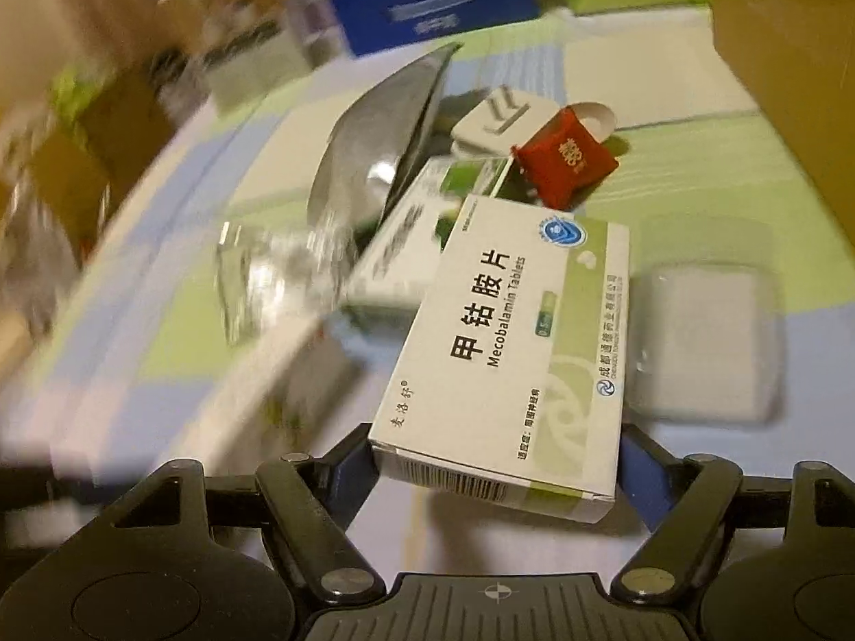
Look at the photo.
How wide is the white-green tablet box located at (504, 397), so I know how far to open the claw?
Somewhere near 2.3 inches.
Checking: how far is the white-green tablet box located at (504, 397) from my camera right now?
Estimated at 5.0 inches.
